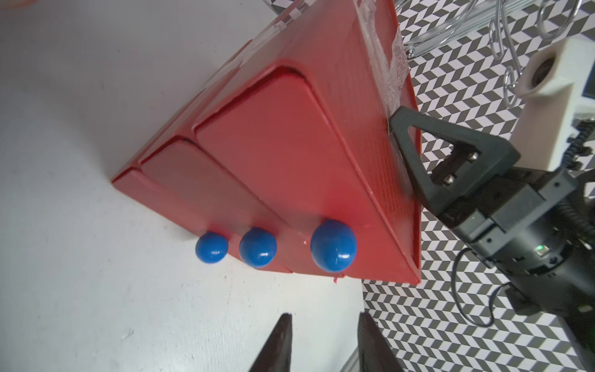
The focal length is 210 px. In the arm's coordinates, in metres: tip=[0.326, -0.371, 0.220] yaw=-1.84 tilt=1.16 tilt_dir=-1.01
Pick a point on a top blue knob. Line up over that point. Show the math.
Top blue knob: pixel (333, 245)
Spot straight below the gripper: (139, 284)
Gap right in the image ~ 0.026 m
Gap up in the image ~ 0.029 m
Image right, in the arm's axes = (cos(yaw), sin(yaw)) = (cos(-1.84), sin(-1.84)) = (-0.266, -0.964)
Image up, in the arm's axes = (-sin(yaw), cos(yaw)) = (0.964, -0.266)
Move = gap right * image right + gap up * image up = 0.026 * (-0.266, -0.964) + 0.029 * (0.964, -0.266) = (0.021, -0.033) m
Goal = tip + move = (0.326, -0.371) + (0.021, -0.033) = (0.347, -0.404) m
Length of the move = sqrt(0.021**2 + (-0.033)**2) = 0.039 m
Lined up before moving (within 0.02 m)? 0.039 >= 0.02, so no
